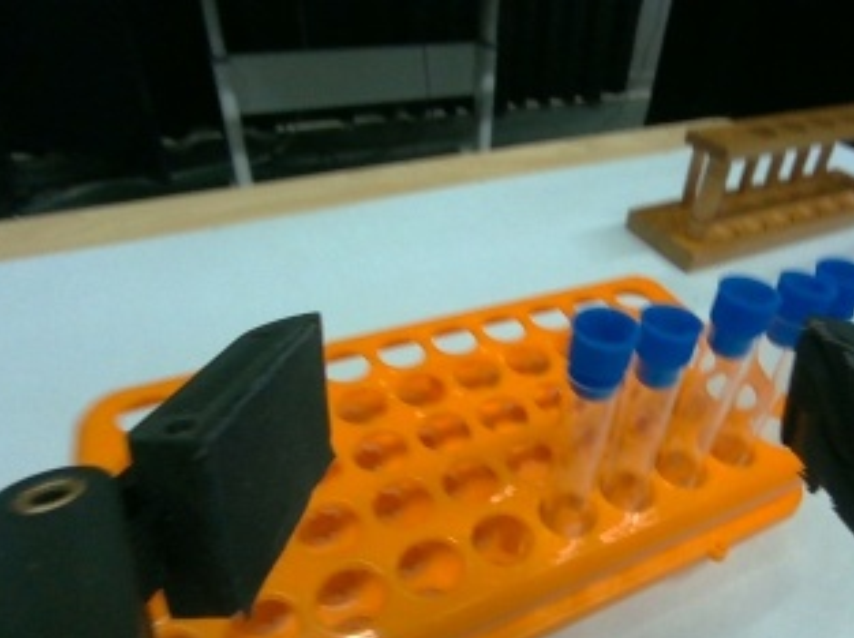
What does the blue cap located at (746, 306) measure across?
The physical width of the blue cap located at (746, 306) comes out to 1.4cm.

Figure out the length of the blue cap located at (746, 306).
Tip to tip, the blue cap located at (746, 306) measures about 2.2cm.

